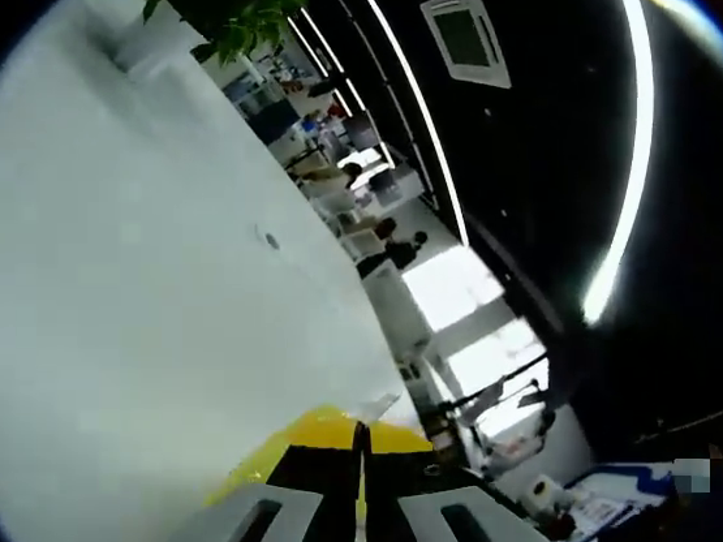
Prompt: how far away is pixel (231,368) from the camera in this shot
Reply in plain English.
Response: Looking through the camera, pixel (231,368) is about 0.235 m away.

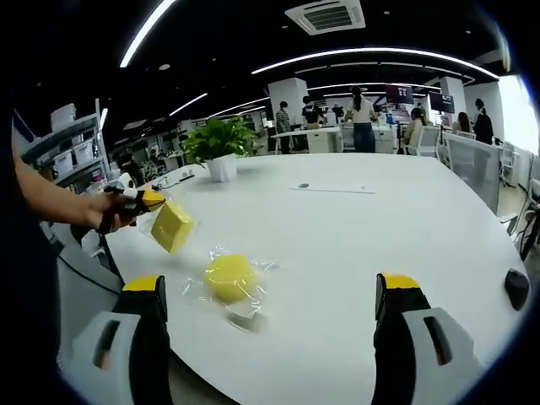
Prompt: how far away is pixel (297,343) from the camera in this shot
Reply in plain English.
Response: Looking through the camera, pixel (297,343) is about 0.163 m away.

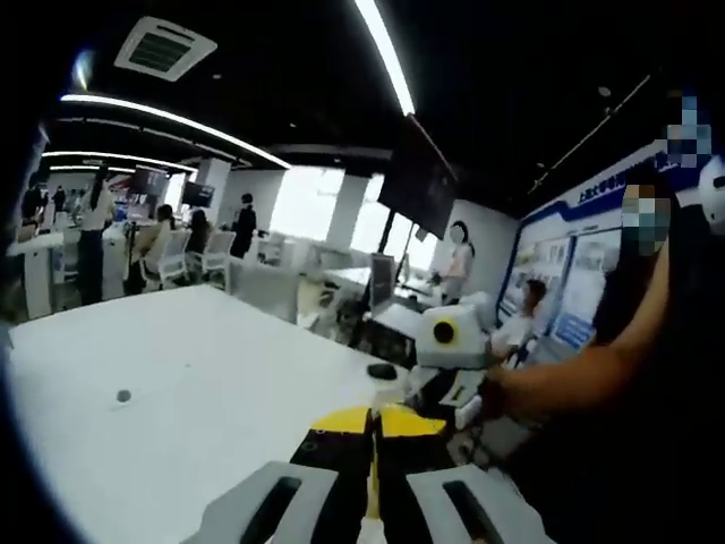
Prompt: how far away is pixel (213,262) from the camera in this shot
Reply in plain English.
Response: Looking through the camera, pixel (213,262) is about 2.468 m away.

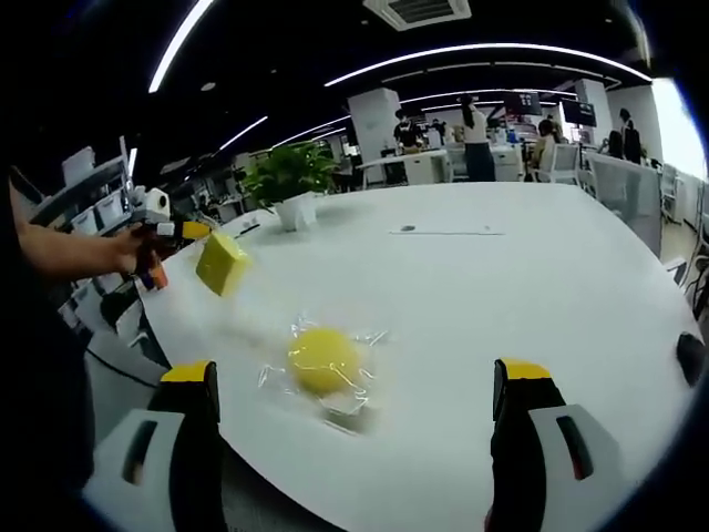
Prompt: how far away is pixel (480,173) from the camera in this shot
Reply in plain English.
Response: Looking through the camera, pixel (480,173) is about 2.316 m away.

